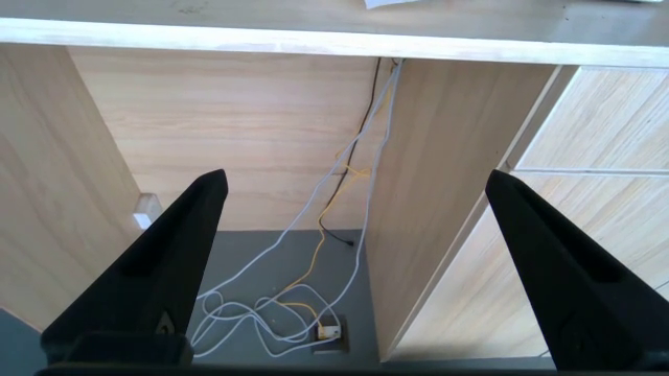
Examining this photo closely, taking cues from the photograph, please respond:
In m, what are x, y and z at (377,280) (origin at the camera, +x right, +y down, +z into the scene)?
(0.146, 0.283, 1.157)

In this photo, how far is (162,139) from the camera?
1.044 meters

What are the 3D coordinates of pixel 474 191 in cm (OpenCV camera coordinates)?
(20.9, -0.6, 51.7)

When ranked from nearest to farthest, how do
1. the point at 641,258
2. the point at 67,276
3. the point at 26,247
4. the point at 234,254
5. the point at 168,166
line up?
the point at 641,258 → the point at 26,247 → the point at 67,276 → the point at 168,166 → the point at 234,254

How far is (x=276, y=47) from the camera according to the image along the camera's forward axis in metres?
0.232

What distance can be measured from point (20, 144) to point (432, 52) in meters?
0.854

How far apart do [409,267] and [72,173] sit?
0.860 m

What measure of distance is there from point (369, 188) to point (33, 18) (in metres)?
1.077

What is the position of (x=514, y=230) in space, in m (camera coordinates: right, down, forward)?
(0.073, 0.014, 0.139)

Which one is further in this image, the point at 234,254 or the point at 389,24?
the point at 234,254

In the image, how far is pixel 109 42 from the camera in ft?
0.716

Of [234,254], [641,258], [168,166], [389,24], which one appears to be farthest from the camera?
[234,254]

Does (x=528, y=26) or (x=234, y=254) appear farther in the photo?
(x=234, y=254)

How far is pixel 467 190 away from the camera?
53.7 centimetres

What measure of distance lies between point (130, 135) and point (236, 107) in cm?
34.7

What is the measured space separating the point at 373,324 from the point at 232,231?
0.652m

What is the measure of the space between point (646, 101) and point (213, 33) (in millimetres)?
416

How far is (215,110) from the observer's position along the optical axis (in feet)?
3.202

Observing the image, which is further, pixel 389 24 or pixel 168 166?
pixel 168 166

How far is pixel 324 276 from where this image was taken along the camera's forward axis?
4.223 feet

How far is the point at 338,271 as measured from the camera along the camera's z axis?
1.301 metres

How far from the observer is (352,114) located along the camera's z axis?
100.0cm

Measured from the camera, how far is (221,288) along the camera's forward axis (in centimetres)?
124.2
